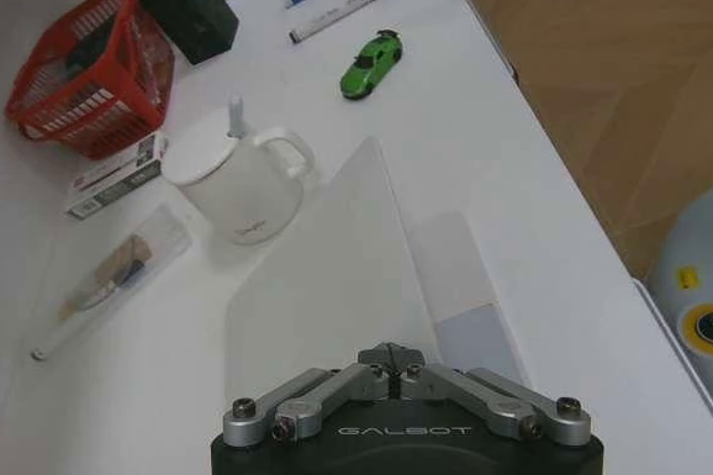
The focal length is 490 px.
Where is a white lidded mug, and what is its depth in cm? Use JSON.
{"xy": [239, 184], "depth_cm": 39.9}
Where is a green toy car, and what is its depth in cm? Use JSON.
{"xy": [373, 64], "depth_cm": 49.2}
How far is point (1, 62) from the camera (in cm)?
65.0
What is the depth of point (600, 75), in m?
1.448
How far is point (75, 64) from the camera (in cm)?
72.2
